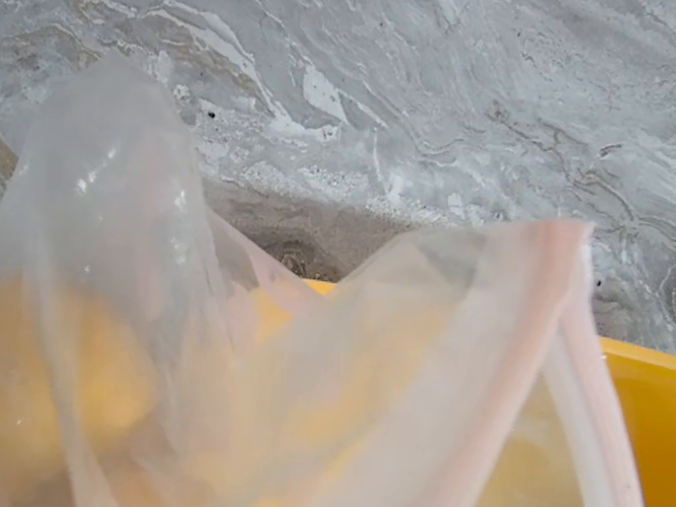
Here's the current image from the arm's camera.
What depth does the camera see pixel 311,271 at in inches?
15.2

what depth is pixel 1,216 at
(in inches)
11.5

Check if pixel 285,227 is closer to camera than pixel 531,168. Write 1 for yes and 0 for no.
1

